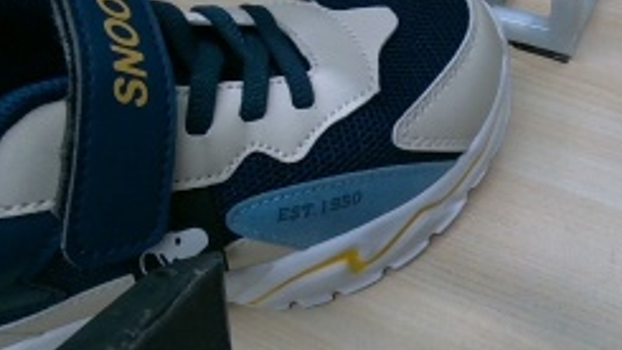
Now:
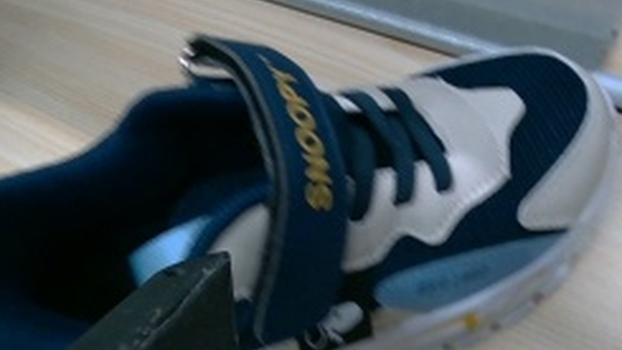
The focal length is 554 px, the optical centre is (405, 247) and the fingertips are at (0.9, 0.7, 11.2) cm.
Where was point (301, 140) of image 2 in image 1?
[111, 31]
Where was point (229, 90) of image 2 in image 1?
out of view
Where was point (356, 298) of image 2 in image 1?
[203, 224]
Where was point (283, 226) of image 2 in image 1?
[79, 120]
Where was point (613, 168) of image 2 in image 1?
[505, 93]
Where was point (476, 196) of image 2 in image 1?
[340, 112]
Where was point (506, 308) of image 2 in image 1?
[393, 246]
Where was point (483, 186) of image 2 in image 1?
[349, 102]
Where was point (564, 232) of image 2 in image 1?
[452, 159]
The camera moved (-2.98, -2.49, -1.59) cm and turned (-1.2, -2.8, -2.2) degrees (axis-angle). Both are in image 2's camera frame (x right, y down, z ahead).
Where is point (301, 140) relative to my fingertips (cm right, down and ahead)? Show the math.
In image 1: (111, 31)
Lens distortion: small
With the camera's turn undone = (111, 31) rotated by (1.2, 2.8, 2.2) degrees = (151, 12)
Shift in x = 151 - 301 = -150 px
Pixels from centre = 151 - 405 = -254 px
Depth = (focal length × move right - pixels from centre × move ahead) / shift = (554 × (-2.98) - (-254) × (-1.59)) / (-150) = (-1650.92 - 403.86) / (-150) = -2054.78 / (-150) = 13.7 cm
Right of the camera = (x - centre x) × depth / focal length = (301 - 405) × 13.7 / 554 = -2.6 cm
Down from the camera = (y - centre y) × depth / focal length = (140 - 247) × 13.7 / 554 = -2.6 cm
From the fingertips = (right, down, depth) - fingertips = (-2.6, -2.6, 13.7) - (0.9, 0.7, 11.2) = (-3.5, -3.3, 2.5) cm
Between the fingers? no
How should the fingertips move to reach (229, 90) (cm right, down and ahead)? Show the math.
In image 1: out of view, so can't triangulate
Depth by eye ≈ 14.3 cm
Right of the camera = (x - centre x) × depth / focal length = (229 - 405) × 14.3 / 554 = -4.5 cm
Down from the camera = (y - centre y) × depth / focal length = (90 - 247) × 14.3 / 554 = -4.1 cm
From the fingertips = (right, down, depth) - fingertips = (-4.5, -4.1, 14.3) - (0.9, 0.7, 11.2) = (-5.4, -4.8, 3.1) cm
Between the fingers? no
